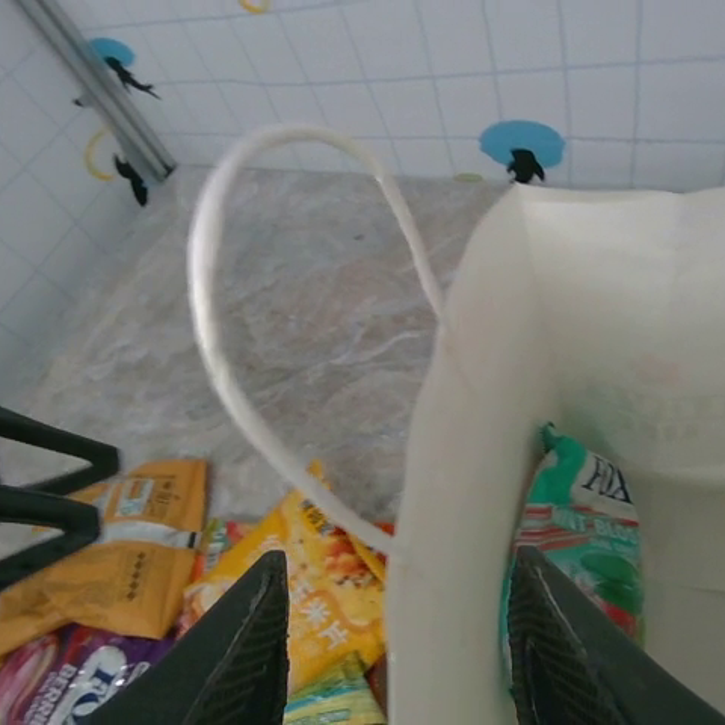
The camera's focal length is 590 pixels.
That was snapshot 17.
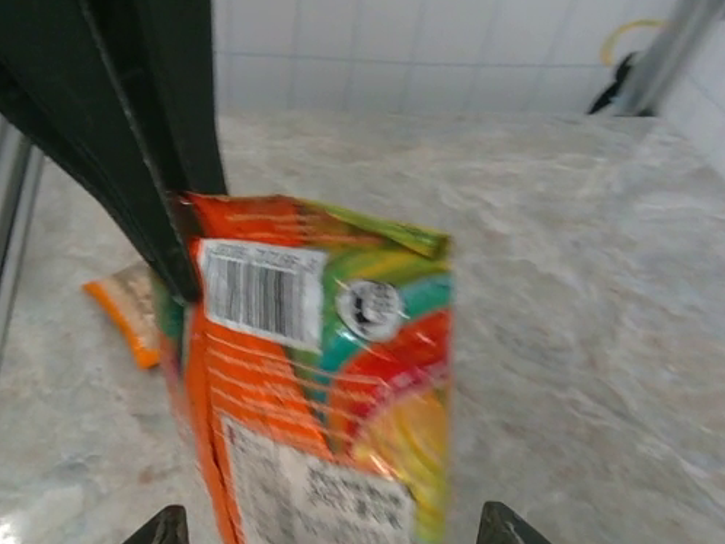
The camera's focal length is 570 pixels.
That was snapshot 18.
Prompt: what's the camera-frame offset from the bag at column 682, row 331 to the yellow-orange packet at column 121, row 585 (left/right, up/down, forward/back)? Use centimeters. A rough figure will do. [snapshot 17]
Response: 32 cm to the left, 18 cm down, 21 cm forward

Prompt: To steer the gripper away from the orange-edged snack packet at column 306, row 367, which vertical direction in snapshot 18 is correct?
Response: Down

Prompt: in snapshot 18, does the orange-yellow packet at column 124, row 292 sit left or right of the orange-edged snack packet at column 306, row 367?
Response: Left

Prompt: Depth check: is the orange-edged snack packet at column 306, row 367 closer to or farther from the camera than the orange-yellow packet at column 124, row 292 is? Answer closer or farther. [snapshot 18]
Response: Closer

